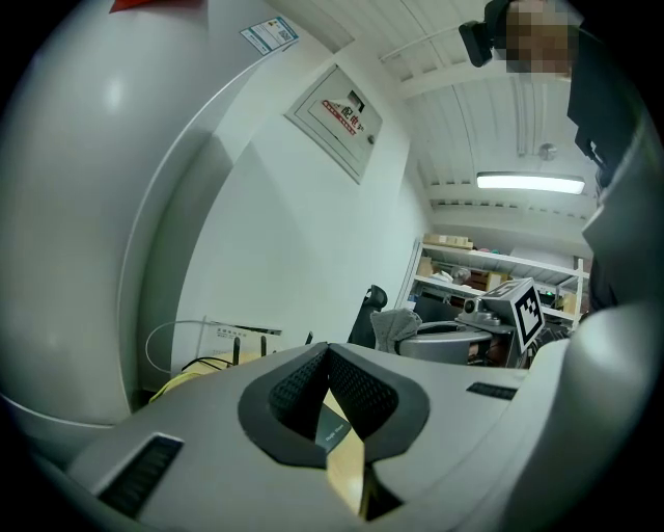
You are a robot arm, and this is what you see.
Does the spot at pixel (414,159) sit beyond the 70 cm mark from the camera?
yes
